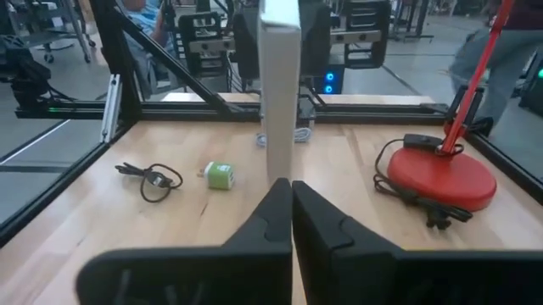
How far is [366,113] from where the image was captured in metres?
0.649

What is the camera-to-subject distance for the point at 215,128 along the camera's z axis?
0.622 metres

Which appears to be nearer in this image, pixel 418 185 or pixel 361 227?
pixel 361 227

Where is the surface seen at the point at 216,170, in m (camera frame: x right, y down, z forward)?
(-0.083, 0.029, 0.423)

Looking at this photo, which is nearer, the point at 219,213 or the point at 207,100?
the point at 219,213

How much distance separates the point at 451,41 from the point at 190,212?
5.452 m

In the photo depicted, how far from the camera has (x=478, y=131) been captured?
0.566m

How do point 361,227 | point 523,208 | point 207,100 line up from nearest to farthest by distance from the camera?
point 361,227 < point 523,208 < point 207,100

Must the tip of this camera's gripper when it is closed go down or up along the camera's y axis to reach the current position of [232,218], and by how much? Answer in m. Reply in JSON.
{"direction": "down", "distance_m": 0.074}

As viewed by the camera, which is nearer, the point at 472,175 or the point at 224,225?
the point at 224,225

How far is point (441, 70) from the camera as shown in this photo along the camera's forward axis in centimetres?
371.1

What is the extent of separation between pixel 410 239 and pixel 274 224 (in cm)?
34.2

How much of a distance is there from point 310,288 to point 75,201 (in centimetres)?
45.0

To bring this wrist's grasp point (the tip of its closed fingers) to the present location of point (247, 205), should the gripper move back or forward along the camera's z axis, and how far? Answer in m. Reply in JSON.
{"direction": "forward", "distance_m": 0.295}

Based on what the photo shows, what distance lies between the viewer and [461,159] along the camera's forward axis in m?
0.452

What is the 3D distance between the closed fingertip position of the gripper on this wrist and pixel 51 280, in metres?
0.332

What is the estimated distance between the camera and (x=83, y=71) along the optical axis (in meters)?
3.390

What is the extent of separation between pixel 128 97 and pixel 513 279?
0.702m

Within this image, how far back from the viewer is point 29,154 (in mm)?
2143

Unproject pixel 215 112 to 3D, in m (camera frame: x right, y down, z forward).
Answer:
(-0.132, -0.093, 0.650)

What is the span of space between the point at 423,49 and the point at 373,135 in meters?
4.793

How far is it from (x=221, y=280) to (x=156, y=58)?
63.3 cm

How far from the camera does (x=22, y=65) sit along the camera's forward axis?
61.0cm

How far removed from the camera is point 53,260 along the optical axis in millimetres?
317

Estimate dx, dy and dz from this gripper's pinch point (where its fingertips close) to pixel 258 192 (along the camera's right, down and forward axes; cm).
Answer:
(-3.0, 4.5, 32.0)

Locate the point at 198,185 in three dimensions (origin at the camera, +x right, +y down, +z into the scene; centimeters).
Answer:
(-11.6, 5.4, 44.4)

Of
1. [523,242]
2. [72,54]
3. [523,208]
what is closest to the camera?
[523,242]
